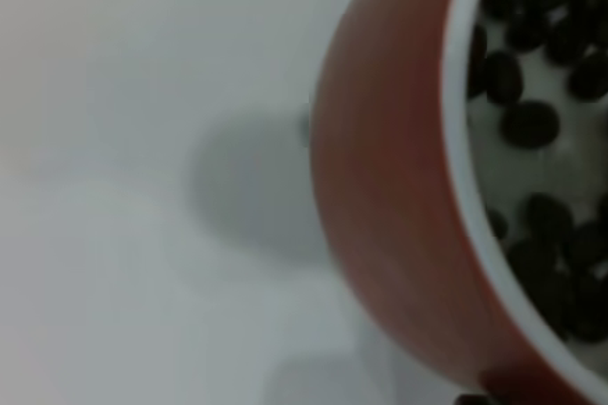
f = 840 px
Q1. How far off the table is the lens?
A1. about 0.173 meters

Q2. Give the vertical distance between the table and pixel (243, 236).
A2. about 0.000 meters

